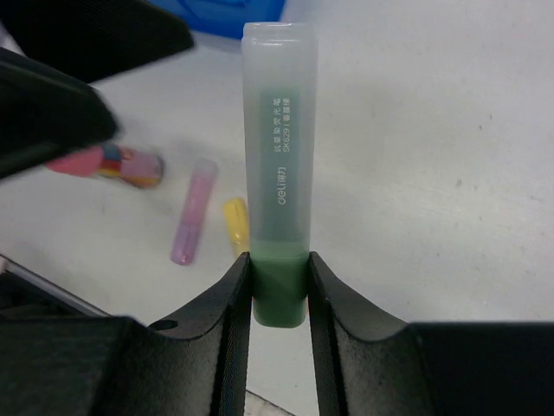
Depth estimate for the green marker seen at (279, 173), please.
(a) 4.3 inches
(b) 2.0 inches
a
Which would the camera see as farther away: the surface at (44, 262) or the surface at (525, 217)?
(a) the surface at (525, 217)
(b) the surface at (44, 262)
b
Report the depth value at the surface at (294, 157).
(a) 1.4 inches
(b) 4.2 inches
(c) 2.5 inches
b
